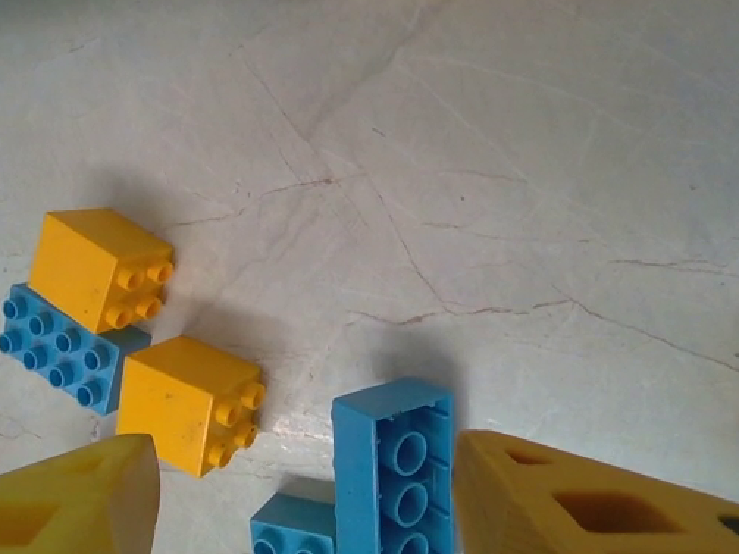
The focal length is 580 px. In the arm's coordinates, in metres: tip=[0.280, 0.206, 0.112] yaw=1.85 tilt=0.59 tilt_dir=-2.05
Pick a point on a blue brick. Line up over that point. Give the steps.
Blue brick: pixel (394, 428)
Spot straight below the gripper: (440, 337)
Error right in the picture ≈ -0.008 m
Error up in the picture ≈ -0.023 m
Picture right, in the arm's axes = (cos(yaw), sin(yaw)) = (cos(1.85), sin(1.85)) = (-0.276, 0.961)
Picture up, in the arm's axes = (-sin(yaw), cos(yaw)) = (-0.961, -0.276)
Move = error right × picture right + error up × picture up = -0.008 × (-0.276, 0.961) + (-0.023) × (-0.961, -0.276) = (0.024, -0.001) m
Target = tip + move = (0.280, 0.206) + (0.024, -0.001) = (0.304, 0.205) m
Distance to move = √(0.024² + (-0.001)²) = 0.024 m
Lined up before the move (within 0.02 m)? 0.024 ≥ 0.02, so no
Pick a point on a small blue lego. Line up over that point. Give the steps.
Small blue lego: pixel (293, 531)
Spot straight below the gripper: (440, 337)
Error right in the picture ≈ -0.045 m
Error up in the picture ≈ -0.066 m
Picture right, in the arm's axes = (cos(yaw), sin(yaw)) = (cos(1.85), sin(1.85)) = (-0.276, 0.961)
Picture up, in the arm's axes = (-sin(yaw), cos(yaw)) = (-0.961, -0.276)
Move = error right × picture right + error up × picture up = -0.045 × (-0.276, 0.961) + (-0.066) × (-0.961, -0.276) = (0.076, -0.025) m
Target = tip + move = (0.280, 0.206) + (0.076, -0.025) = (0.356, 0.181) m
Distance to move = √(0.076² + (-0.025)²) = 0.080 m
Lined up before the move (within 0.02 m)? 0.080 ≥ 0.02, so no
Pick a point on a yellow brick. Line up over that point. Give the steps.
Yellow brick: pixel (191, 396)
Spot straight below the gripper: (440, 337)
Error right in the picture ≈ -0.074 m
Error up in the picture ≈ -0.020 m
Picture right, in the arm's axes = (cos(yaw), sin(yaw)) = (cos(1.85), sin(1.85)) = (-0.276, 0.961)
Picture up, in the arm's axes = (-sin(yaw), cos(yaw)) = (-0.961, -0.276)
Move = error right × picture right + error up × picture up = -0.074 × (-0.276, 0.961) + (-0.020) × (-0.961, -0.276) = (0.040, -0.066) m
Target = tip + move = (0.280, 0.206) + (0.040, -0.066) = (0.320, 0.140) m
Distance to move = √(0.040² + (-0.066)²) = 0.077 m
Lined up before the move (within 0.02 m)? 0.077 ≥ 0.02, so no
